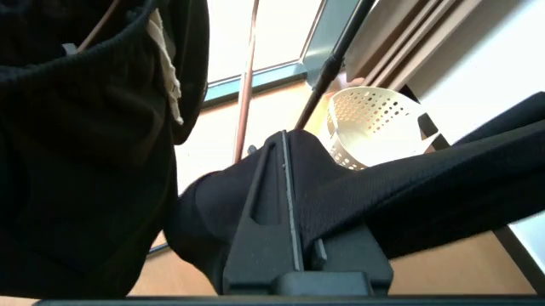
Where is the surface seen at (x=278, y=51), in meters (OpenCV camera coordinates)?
(0.034, -0.457, 1.220)

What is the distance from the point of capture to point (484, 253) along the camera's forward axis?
4.154ft

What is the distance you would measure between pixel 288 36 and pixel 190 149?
0.633m

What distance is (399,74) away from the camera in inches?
47.27

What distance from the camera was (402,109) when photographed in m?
1.119

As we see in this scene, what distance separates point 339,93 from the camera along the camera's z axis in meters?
1.032

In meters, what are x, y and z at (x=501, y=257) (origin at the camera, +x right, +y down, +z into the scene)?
(1.078, 0.484, 1.276)

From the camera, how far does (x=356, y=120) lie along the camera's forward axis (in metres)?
1.250

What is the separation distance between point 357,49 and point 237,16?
21.96 inches

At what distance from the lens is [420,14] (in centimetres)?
98.7

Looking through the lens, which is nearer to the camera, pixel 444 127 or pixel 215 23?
pixel 215 23

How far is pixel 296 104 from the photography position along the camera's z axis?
133.6cm

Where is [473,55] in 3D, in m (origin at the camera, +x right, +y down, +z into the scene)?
(0.822, -0.401, 1.104)

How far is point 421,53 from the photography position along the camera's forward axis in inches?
42.93

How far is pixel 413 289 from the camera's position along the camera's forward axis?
114.6cm

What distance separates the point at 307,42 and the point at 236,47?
0.329 metres

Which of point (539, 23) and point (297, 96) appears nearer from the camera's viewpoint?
point (539, 23)

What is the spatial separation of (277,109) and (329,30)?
41.2cm

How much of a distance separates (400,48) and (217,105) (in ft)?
2.660

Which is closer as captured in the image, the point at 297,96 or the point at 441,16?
the point at 441,16

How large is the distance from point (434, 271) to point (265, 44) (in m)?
1.218
